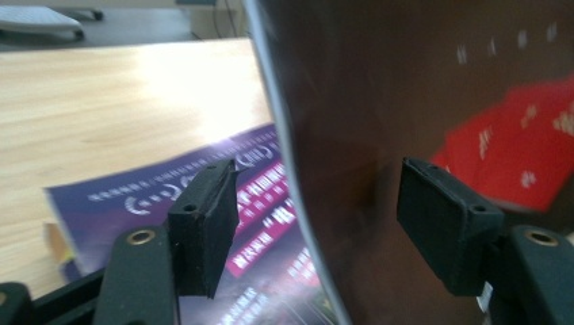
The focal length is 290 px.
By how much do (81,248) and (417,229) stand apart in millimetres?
147

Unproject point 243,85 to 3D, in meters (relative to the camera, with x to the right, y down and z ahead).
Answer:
(-0.056, -0.097, 0.372)

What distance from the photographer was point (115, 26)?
166.0 cm

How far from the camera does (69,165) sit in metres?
0.218

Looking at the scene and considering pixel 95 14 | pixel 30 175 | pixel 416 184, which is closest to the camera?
pixel 416 184

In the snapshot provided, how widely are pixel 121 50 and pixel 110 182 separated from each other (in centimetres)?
27.8

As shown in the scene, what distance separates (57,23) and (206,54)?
152.4cm

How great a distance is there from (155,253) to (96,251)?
10.8cm

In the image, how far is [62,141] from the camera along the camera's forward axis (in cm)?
23.5

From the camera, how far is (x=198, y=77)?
36.3 cm

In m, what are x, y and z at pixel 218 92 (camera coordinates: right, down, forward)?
(-0.081, -0.082, 0.346)

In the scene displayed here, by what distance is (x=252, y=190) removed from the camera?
19.6 centimetres

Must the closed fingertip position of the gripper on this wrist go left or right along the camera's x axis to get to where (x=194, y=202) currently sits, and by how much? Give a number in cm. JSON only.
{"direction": "left", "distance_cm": 3.3}

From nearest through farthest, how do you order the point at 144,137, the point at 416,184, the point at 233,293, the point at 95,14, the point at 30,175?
1. the point at 416,184
2. the point at 233,293
3. the point at 30,175
4. the point at 144,137
5. the point at 95,14

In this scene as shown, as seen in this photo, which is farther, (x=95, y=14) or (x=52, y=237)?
(x=95, y=14)

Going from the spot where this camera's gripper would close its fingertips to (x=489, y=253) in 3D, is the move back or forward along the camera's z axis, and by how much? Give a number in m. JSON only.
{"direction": "back", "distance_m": 0.046}

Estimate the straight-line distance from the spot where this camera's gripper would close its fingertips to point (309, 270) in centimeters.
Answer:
7.1

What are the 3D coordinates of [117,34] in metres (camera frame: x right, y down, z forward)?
(-0.927, -0.698, 1.587)

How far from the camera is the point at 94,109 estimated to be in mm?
275

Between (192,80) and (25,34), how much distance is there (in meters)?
1.726

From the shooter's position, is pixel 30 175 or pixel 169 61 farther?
pixel 169 61

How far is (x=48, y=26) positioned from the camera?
141.7cm

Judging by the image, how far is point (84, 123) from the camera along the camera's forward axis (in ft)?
0.840

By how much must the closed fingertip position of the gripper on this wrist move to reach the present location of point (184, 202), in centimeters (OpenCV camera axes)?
(-3.5, 0.2, -4.0)

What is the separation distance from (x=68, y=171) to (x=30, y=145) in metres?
0.043

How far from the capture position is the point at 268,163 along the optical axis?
22.0 cm

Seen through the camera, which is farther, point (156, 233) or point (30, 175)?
point (30, 175)
